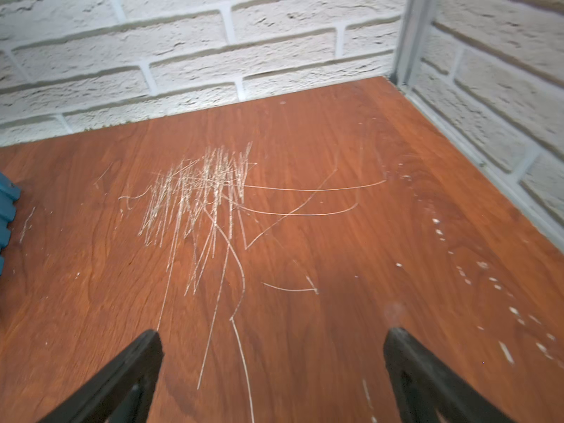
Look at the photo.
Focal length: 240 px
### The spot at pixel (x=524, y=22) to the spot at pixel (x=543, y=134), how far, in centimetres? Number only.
10.0

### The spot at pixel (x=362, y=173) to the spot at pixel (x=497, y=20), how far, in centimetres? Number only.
19.9

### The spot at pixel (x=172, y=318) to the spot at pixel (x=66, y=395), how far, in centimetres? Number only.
8.0

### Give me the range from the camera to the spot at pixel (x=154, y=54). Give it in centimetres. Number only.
35.6

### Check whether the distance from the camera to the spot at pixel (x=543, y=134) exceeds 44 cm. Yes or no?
no

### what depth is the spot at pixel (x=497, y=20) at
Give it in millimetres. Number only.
252

